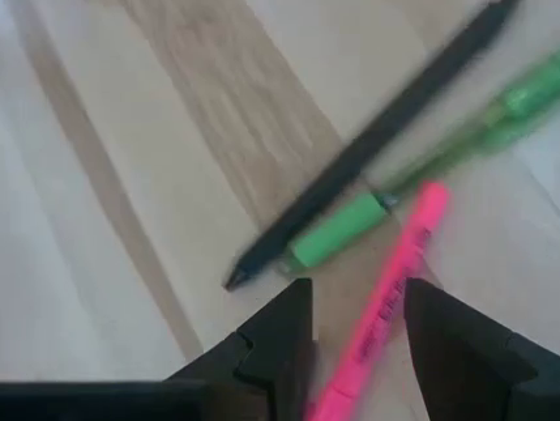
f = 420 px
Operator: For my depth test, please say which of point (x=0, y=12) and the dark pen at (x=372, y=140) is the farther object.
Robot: point (x=0, y=12)
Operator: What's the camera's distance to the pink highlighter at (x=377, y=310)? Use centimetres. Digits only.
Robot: 13.6
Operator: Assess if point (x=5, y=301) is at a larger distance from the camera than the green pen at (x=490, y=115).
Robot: Yep.
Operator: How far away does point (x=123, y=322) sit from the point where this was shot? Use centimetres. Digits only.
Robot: 18.4
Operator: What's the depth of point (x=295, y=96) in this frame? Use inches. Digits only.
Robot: 6.6
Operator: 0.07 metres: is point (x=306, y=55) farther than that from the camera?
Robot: Yep.
